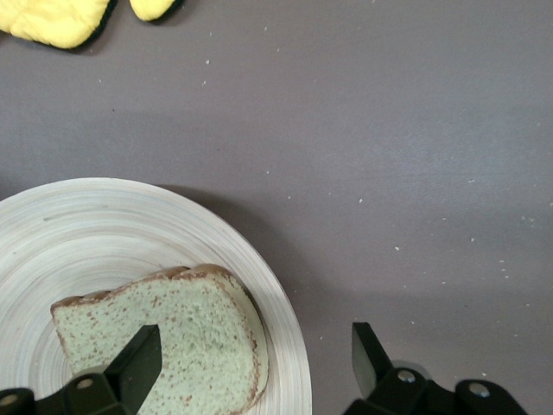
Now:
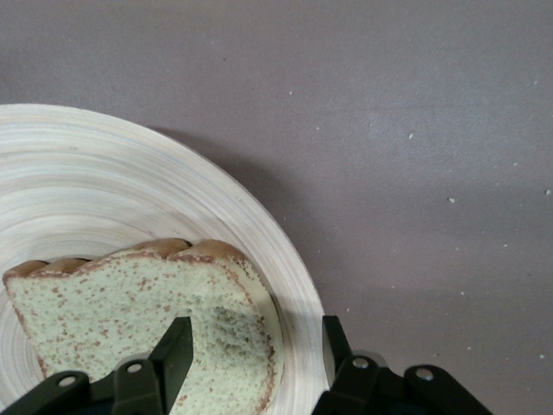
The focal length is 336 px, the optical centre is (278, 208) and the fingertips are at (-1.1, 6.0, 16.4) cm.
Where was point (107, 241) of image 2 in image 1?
[128, 276]
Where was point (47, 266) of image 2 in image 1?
[84, 297]
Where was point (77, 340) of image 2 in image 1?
[104, 355]
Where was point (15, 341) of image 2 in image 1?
[56, 362]
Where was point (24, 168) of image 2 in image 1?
[70, 224]
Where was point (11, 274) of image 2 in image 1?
[57, 305]
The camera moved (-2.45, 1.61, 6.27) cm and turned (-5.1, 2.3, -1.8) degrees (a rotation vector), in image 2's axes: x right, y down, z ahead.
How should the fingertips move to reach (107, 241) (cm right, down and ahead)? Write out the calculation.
Match in image 1: (128, 276)
Lens distortion: small
With the camera's turn undone = (128, 276) rotated by (5.1, -2.3, 1.8) degrees = (112, 241)
Shift in x = 112 - 107 = 5 px, too small to triangulate
Depth by eye ≈ 18.8 cm
Right of the camera = (x - centre x) · depth / focal length = (107 - 278) · 18.8 / 336 = -9.6 cm
Down from the camera = (y - centre y) · depth / focal length = (241 - 208) · 18.8 / 336 = 1.8 cm
From the fingertips = (right, down, depth) - fingertips = (-9.6, 1.8, 18.8) - (-1.1, 6.0, 16.4) = (-8.5, -4.2, 2.4) cm
Is that point where the fingertips would close? no
